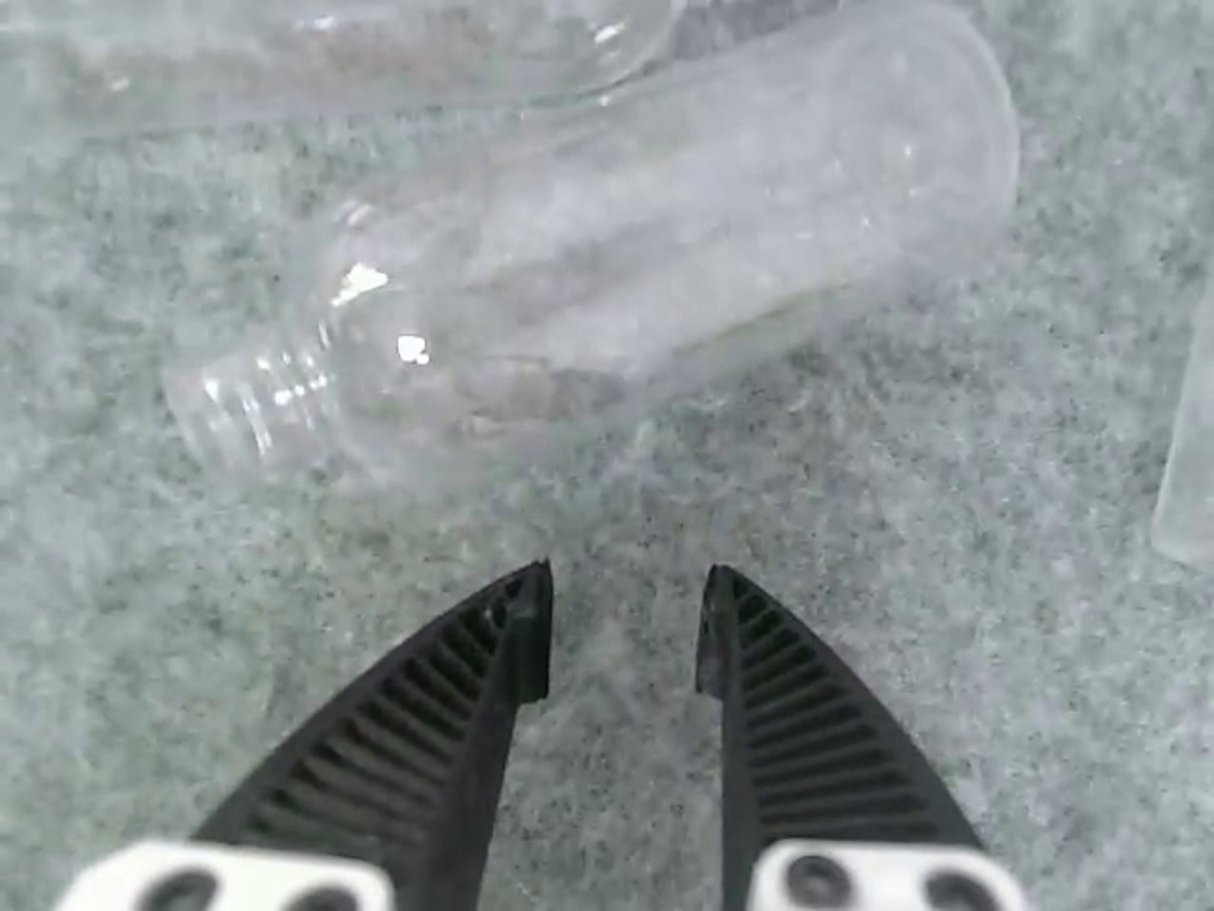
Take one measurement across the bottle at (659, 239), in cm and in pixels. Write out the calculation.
True span ≈ 14.9 cm
Endpoints: (185, 428), (1010, 101)
Span in the image = √((1010 − 185)² + (428 − 101)²) = 887 px
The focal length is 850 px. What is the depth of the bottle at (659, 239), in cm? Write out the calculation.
Distance = focal length × true span / span in the image = 850 × 14.9 / 887 = 14.3 cm
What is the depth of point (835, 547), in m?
0.143
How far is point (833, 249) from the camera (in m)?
0.146
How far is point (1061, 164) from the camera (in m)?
0.155
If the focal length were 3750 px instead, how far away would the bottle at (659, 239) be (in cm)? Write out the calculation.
Distance = focal length × true span / span in the image = 3750 × 14.9 / 887 = 63.0 cm
